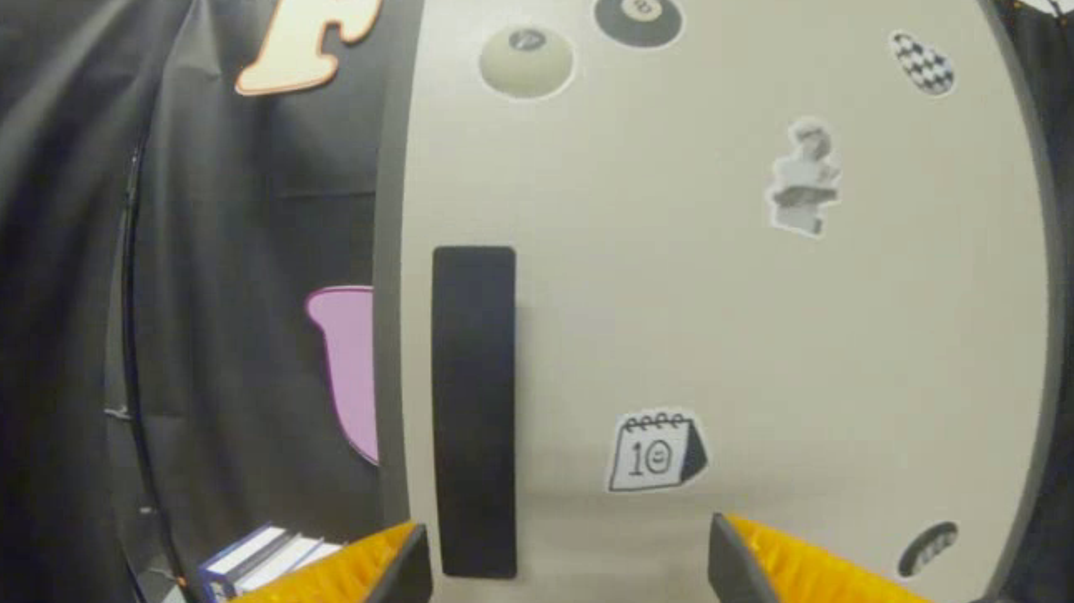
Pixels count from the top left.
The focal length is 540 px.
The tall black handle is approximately 3 centimeters in width.
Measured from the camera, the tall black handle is 19 centimeters away.
